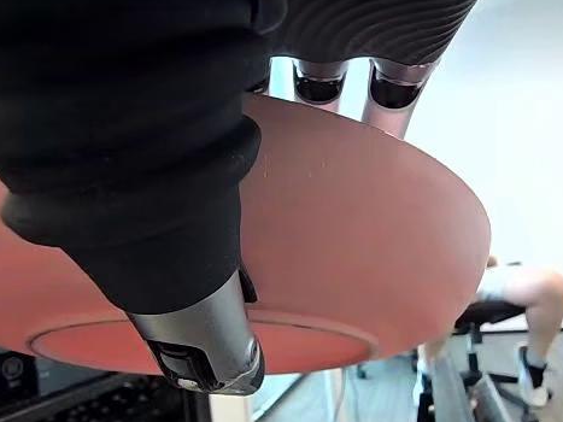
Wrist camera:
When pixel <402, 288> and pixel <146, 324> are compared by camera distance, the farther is pixel <402, 288>.
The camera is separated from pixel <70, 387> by 36.2 cm.
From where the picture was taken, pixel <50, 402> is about 33.7 cm away.
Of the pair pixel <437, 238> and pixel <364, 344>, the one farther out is pixel <364, 344>.
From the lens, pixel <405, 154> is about 10.7 cm away.
